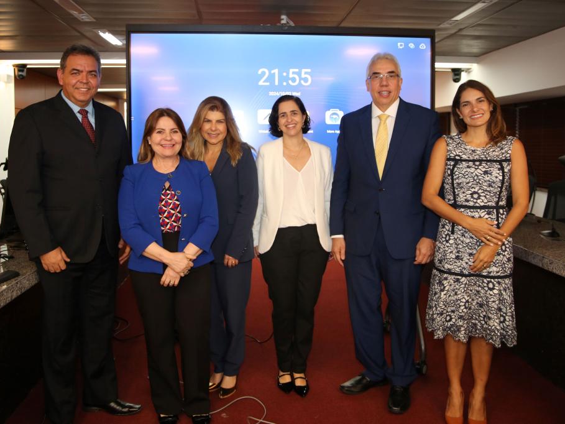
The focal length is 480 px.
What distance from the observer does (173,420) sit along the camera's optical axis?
7.68ft

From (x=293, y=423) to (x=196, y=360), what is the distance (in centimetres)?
60

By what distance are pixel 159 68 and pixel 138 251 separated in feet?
6.12

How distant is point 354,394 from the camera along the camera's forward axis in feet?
8.86

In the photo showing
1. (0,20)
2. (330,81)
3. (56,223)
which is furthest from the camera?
(0,20)

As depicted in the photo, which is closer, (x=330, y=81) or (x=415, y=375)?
(x=415, y=375)

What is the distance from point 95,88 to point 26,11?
4.30m

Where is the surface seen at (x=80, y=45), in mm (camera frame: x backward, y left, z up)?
(-2353, 993, 820)

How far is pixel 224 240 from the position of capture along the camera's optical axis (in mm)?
2540

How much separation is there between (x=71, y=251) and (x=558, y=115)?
8020 mm

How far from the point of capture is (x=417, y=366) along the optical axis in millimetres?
2932

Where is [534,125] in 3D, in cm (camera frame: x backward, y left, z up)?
(-852, -440, 151)

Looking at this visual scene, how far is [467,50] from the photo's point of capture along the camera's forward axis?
8036 millimetres

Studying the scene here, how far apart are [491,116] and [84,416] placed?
251cm

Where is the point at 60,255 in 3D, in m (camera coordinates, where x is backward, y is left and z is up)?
(-2.14, 0.99, -0.19)

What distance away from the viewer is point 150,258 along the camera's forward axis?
2157 millimetres

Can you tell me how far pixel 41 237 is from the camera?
6.81 feet

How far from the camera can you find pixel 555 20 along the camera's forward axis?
6266 mm

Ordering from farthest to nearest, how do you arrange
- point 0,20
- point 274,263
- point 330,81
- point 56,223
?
1. point 0,20
2. point 330,81
3. point 274,263
4. point 56,223

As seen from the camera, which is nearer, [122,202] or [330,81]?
[122,202]

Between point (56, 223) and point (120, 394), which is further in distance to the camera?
point (120, 394)

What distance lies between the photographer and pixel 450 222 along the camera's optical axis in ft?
7.63

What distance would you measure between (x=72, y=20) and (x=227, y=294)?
508cm
